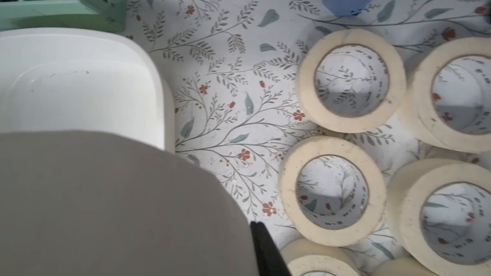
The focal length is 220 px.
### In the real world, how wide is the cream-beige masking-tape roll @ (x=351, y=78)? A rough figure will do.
Roughly 12 cm.

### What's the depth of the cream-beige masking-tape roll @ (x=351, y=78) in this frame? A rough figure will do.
Roughly 29 cm.

